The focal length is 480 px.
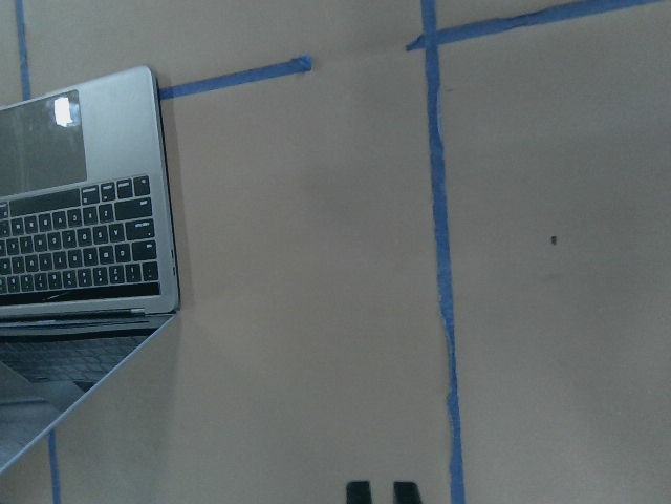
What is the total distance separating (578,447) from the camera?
1.042 feet

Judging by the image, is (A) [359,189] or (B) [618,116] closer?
(B) [618,116]

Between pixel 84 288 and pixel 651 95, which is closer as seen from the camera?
pixel 651 95

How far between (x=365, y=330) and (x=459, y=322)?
2.75 inches

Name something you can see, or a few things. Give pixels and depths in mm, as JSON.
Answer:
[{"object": "laptop", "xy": [84, 209], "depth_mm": 445}]

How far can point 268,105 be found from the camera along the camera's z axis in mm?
386

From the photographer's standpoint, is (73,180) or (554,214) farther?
(73,180)

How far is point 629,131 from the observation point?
30.1 centimetres

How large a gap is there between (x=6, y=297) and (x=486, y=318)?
1.510 ft

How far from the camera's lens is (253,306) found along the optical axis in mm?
398

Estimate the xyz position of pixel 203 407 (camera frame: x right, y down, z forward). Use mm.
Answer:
(-115, 136, 419)

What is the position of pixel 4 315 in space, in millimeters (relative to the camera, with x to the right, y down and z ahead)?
(-335, 66, 488)

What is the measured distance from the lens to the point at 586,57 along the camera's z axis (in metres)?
0.308

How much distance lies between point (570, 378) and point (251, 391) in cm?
24.2

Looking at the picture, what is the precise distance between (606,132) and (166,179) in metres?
0.336

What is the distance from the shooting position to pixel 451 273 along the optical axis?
0.342 metres

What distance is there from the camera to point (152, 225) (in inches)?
16.47

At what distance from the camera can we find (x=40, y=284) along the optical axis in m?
0.468
